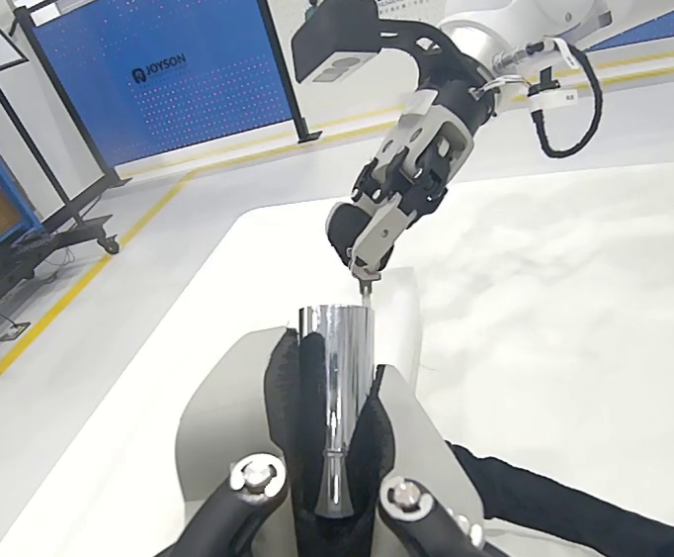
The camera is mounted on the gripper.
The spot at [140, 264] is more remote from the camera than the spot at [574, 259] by 1866 mm.
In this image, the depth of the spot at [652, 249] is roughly 432 mm.
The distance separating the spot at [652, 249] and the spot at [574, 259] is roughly 66 mm.
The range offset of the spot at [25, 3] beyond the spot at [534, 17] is 2887 mm.
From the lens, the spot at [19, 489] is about 1226 mm away.
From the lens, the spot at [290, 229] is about 647 mm away.
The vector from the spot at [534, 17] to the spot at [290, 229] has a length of 368 mm.
